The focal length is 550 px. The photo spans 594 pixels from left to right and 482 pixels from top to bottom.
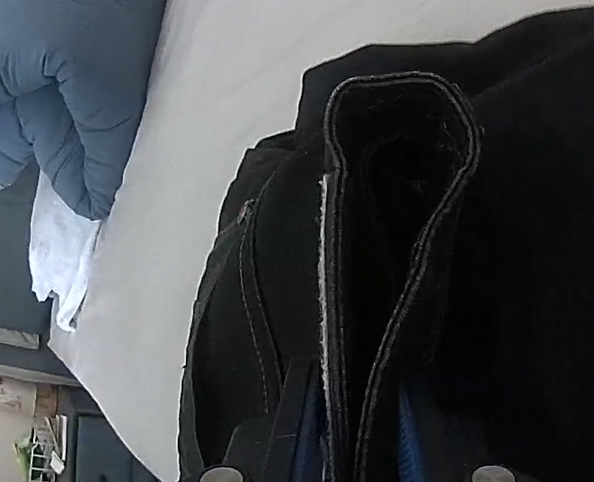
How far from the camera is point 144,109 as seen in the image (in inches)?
31.32

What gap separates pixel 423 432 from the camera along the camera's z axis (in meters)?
0.087

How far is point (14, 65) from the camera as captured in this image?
2.330ft

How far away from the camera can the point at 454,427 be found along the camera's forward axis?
8.7 cm

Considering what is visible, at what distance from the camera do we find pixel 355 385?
0.342ft

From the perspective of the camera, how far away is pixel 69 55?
0.692 metres
